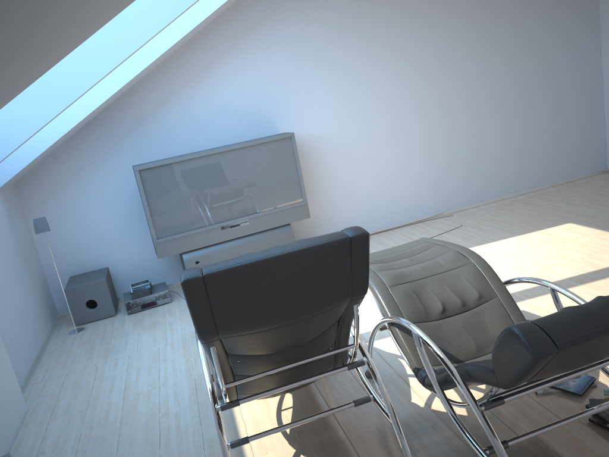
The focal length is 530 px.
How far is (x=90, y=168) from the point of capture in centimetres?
554

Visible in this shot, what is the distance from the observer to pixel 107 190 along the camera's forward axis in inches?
221

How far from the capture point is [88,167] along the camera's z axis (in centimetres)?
553

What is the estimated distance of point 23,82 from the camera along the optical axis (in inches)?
83.7

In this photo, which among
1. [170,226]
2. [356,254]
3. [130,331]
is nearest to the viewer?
[356,254]

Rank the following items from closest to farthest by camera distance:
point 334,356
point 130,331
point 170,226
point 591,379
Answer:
1. point 334,356
2. point 591,379
3. point 130,331
4. point 170,226

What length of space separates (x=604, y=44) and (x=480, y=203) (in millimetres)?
2624

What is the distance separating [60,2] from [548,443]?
8.89ft

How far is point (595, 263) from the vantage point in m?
4.41

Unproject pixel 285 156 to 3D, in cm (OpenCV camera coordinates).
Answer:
(-21, -77, 565)

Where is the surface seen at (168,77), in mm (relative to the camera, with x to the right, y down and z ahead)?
(-1436, -1593, 5574)

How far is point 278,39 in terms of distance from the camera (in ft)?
19.0

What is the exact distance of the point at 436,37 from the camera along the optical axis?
20.6ft

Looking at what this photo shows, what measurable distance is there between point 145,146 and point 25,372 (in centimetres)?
251

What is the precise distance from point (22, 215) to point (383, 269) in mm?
3970

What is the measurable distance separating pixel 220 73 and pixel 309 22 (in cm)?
115

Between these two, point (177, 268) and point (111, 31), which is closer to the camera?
point (111, 31)

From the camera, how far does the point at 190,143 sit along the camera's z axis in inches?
227

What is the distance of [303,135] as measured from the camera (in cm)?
608

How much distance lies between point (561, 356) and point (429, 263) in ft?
4.98

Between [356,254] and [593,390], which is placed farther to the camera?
[593,390]

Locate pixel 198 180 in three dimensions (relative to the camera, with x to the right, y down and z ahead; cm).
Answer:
(-108, -49, 537)

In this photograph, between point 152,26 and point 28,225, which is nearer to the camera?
point 152,26
